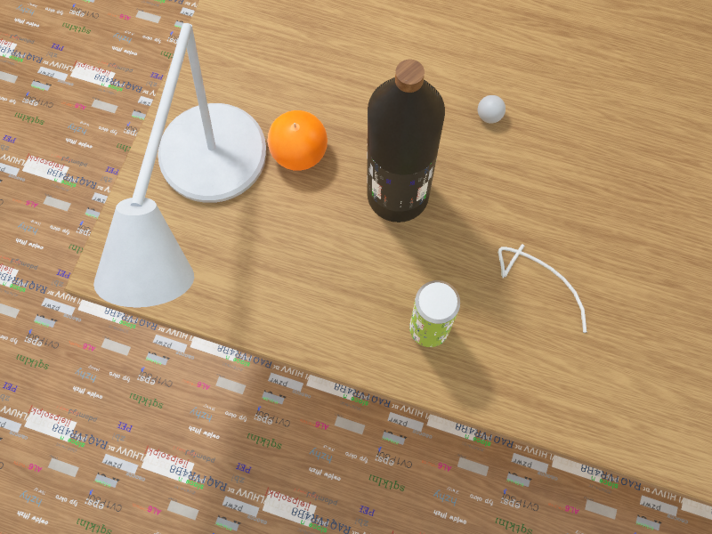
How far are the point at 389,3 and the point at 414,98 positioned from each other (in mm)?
440

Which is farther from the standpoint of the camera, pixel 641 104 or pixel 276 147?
pixel 641 104

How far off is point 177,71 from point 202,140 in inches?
8.82

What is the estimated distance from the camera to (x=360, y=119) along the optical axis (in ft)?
3.750

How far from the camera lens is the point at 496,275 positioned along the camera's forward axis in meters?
1.065

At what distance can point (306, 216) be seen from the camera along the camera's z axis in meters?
1.095

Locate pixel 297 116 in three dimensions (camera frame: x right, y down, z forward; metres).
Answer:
(-0.079, -0.205, 1.063)

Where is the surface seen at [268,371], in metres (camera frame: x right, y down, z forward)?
(-0.190, 0.227, 1.692)

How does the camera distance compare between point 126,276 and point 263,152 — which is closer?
point 126,276

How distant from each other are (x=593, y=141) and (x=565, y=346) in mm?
309

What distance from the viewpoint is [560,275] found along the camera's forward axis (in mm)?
1059

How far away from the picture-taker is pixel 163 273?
0.812 m

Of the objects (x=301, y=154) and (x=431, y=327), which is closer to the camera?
(x=431, y=327)

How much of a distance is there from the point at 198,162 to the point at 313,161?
166mm

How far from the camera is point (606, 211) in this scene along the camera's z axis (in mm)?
1093

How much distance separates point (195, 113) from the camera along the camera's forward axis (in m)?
1.129

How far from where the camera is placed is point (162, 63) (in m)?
1.940

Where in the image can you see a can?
(433, 313)
